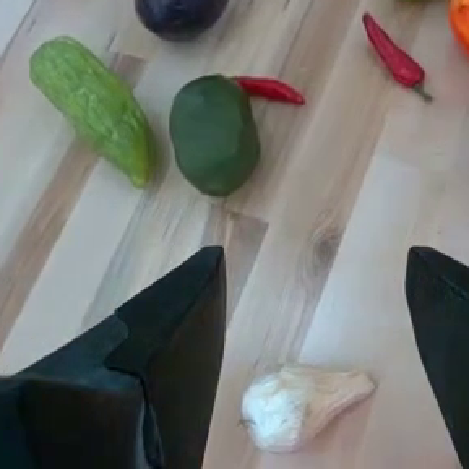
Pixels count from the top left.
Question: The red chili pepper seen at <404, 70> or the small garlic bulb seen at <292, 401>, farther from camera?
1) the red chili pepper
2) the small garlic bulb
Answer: 1

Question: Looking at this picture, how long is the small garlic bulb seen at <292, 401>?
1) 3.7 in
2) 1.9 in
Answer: 2

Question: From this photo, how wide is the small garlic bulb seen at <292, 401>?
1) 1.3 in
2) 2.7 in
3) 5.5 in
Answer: 1

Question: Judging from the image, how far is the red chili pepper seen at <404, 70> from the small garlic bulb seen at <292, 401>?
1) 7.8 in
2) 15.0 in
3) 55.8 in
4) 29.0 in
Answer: 1

